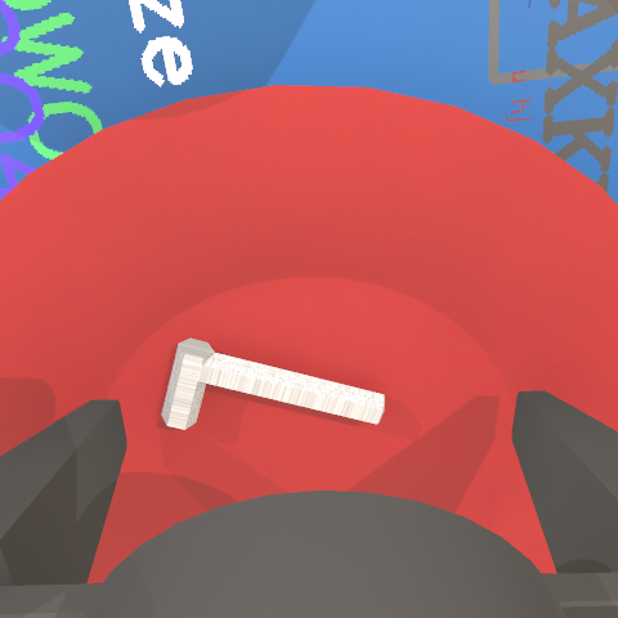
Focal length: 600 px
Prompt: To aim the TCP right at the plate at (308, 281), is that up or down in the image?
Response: up

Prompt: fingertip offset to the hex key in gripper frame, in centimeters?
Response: 1.4 to the left; 1.0 up; 0.1 forward

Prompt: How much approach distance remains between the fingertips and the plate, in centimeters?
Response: 1.0

